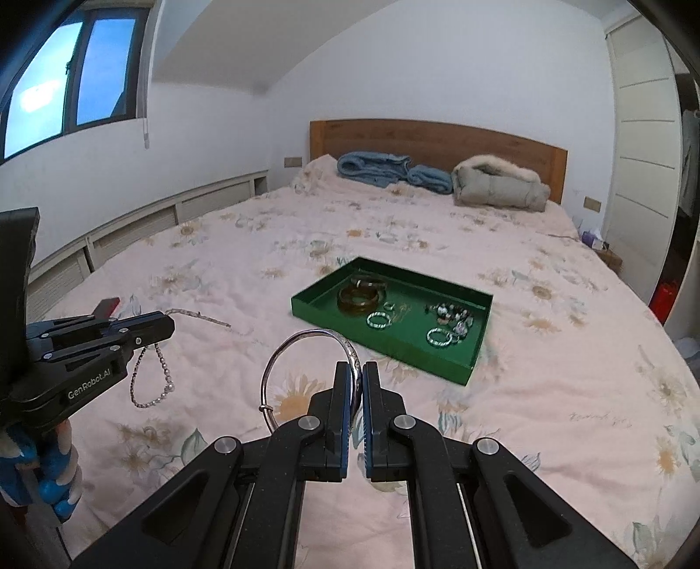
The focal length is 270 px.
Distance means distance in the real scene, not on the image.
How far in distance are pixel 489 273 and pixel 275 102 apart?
216.2cm

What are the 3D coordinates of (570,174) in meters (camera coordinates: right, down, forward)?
(1.500, -0.868, 1.298)

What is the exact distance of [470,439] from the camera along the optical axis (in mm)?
252

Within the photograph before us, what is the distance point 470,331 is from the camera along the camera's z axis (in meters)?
0.42

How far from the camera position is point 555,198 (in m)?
1.38

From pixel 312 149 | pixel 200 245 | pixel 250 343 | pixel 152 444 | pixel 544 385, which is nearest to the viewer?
pixel 152 444

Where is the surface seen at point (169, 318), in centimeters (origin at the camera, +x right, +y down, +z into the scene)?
(-14.4, 1.5, 17.1)

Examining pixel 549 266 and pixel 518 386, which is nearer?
pixel 518 386

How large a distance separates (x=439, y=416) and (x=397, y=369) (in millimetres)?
90

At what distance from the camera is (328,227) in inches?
34.81

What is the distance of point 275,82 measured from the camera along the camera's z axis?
1.63 metres

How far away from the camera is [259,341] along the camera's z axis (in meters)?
0.39

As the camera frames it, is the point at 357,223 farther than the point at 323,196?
No

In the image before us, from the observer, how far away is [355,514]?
0.617 feet

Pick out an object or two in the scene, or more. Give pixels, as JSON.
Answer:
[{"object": "necklace", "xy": [154, 381]}, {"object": "silver bangle", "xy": [297, 351]}]

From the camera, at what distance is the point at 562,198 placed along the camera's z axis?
1.41 metres

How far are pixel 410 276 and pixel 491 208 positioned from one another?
3.157ft

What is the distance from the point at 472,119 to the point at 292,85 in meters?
1.40
